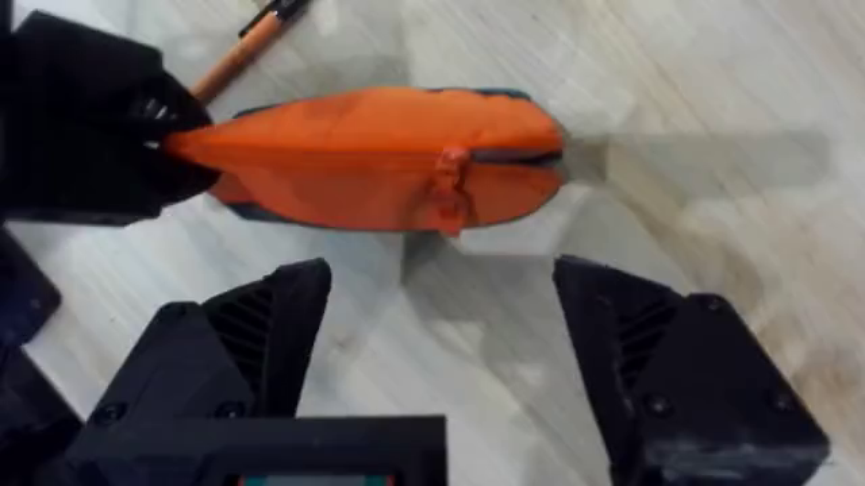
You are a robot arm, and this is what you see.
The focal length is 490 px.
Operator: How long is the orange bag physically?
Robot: 18.8 cm
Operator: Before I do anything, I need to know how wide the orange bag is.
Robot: 8.1 cm
